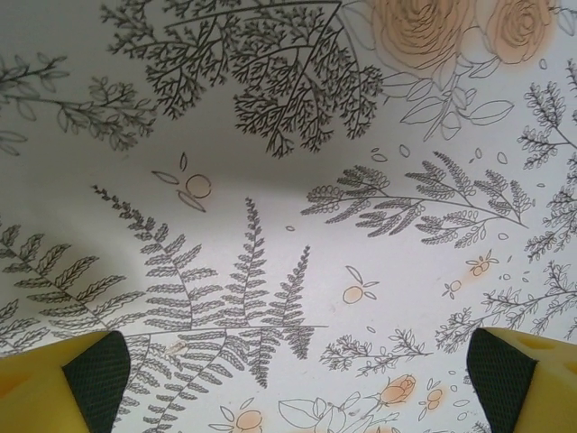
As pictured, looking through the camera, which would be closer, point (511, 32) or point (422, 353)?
point (511, 32)

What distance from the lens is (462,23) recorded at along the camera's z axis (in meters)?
0.116

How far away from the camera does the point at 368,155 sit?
12.1 cm

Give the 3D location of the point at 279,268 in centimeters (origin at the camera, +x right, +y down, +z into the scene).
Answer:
(-0.4, 1.8, 12.4)

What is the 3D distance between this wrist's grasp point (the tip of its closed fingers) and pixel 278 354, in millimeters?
48

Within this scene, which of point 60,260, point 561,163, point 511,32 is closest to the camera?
point 60,260

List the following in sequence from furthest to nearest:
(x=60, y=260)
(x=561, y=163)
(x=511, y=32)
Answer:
1. (x=561, y=163)
2. (x=511, y=32)
3. (x=60, y=260)

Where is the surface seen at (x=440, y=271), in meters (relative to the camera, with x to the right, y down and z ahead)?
(0.064, 0.024, 0.151)

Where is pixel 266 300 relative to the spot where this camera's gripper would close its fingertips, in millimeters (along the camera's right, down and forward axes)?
(-11, -4, 33)

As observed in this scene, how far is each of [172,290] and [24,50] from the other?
0.075 m

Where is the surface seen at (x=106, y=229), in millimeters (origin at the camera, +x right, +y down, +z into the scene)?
(-54, 4, 101)

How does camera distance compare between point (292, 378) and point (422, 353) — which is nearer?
point (292, 378)

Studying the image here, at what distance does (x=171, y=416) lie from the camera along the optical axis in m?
0.130

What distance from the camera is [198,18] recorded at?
91mm

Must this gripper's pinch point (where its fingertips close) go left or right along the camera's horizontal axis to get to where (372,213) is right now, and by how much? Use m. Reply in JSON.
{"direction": "right", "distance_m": 0.028}

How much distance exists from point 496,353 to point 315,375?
8.3 cm

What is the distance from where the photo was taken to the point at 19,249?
0.096m

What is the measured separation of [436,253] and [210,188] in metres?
0.097

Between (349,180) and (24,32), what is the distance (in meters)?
0.097

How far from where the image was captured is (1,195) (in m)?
0.090

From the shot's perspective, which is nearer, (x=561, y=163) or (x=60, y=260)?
(x=60, y=260)

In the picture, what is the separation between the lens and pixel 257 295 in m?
0.125

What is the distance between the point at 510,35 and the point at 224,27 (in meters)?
0.102

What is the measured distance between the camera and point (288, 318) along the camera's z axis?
133 mm

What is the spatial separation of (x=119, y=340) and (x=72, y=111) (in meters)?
0.061

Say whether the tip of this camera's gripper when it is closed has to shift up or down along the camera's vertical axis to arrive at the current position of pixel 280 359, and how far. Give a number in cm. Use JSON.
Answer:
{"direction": "down", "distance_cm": 2.2}

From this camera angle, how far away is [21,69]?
0.273 feet
